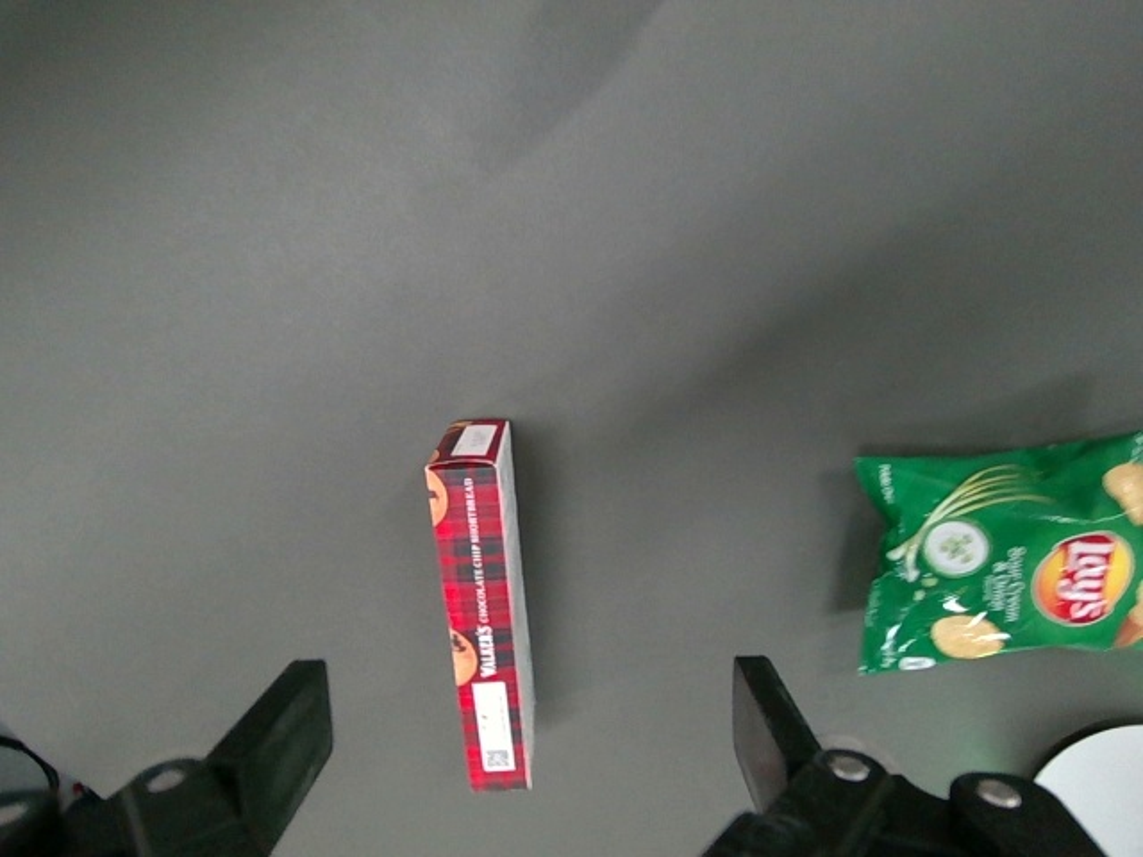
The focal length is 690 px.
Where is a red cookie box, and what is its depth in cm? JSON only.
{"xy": [483, 607], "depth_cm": 41.1}
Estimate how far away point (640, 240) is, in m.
0.425
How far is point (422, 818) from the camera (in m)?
0.578
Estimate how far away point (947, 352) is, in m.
0.447
